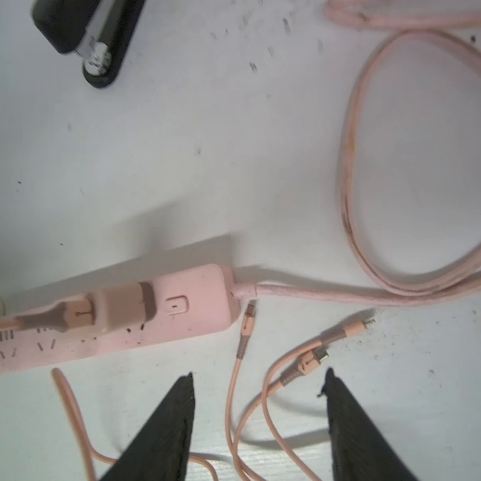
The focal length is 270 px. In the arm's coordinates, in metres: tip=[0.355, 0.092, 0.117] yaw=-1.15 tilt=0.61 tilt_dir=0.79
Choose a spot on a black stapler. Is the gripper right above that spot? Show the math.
Black stapler: at (89, 27)
Where the gripper would land: (292, 328)
Error right in the image ~ -0.161 m
Error up in the image ~ 0.223 m
Image right, in the arm's axes = (cos(yaw), sin(yaw)) = (cos(-1.15), sin(-1.15)) = (0.408, -0.913)
Image up, in the arm's axes = (-sin(yaw), cos(yaw)) = (0.913, 0.408)
Move = error right * image right + error up * image up = -0.161 * (0.408, -0.913) + 0.223 * (0.913, 0.408) = (0.138, 0.238) m
Goal = tip + move = (0.355, 0.092) + (0.138, 0.238) = (0.493, 0.330) m
Distance to move = sqrt(0.138**2 + 0.238**2) = 0.275 m
Lined up (within 0.02 m)? 0.275 >= 0.02, so no
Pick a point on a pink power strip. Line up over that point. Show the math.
Pink power strip: at (198, 306)
Where the gripper would land: (292, 328)
Error right in the image ~ -0.062 m
Error up in the image ~ 0.016 m
Image right, in the arm's axes = (cos(yaw), sin(yaw)) = (cos(-1.15), sin(-1.15)) = (0.408, -0.913)
Image up, in the arm's axes = (-sin(yaw), cos(yaw)) = (0.913, 0.408)
Move = error right * image right + error up * image up = -0.062 * (0.408, -0.913) + 0.016 * (0.913, 0.408) = (-0.011, 0.063) m
Goal = tip + move = (0.355, 0.092) + (-0.011, 0.063) = (0.344, 0.155) m
Distance to move = sqrt((-0.011)**2 + 0.063**2) = 0.064 m
Lined up before moving (within 0.02 m)? 0.064 >= 0.02, so no
